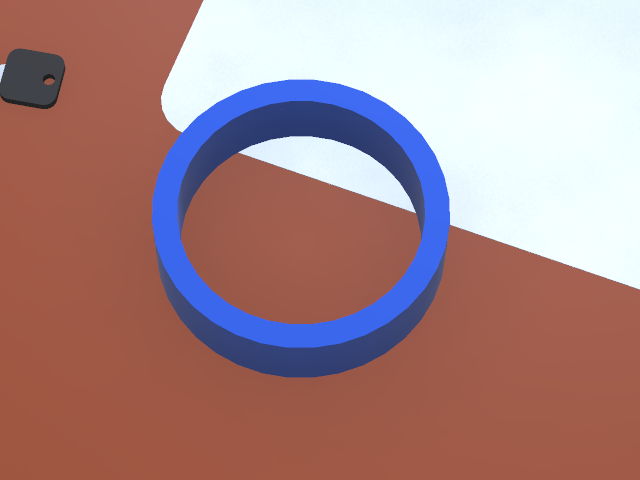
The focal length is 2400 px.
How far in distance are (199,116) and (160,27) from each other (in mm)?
54

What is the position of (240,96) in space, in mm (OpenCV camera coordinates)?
(-25, -45, 750)

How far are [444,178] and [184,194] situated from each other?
0.081 metres

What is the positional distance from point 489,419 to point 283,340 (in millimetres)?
69

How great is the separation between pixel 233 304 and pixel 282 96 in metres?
0.067

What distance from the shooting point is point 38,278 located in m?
0.750

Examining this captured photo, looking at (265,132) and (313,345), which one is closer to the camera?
(313,345)

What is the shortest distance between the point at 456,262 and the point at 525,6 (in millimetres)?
96

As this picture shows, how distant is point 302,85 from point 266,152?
0.029m

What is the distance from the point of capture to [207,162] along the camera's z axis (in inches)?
29.79

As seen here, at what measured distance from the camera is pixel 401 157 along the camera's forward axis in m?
0.749

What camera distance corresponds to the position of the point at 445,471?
724 mm

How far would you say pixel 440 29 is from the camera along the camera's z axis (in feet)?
2.587

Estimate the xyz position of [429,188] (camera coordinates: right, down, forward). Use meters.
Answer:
(0.034, -0.016, 0.737)

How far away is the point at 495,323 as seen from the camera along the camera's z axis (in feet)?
2.443

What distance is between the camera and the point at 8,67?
0.778 meters

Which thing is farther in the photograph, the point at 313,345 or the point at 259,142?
the point at 259,142

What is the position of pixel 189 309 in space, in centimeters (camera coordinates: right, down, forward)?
(-4.0, 2.1, 72.6)

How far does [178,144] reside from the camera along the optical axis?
743 millimetres

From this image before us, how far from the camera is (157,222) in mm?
731
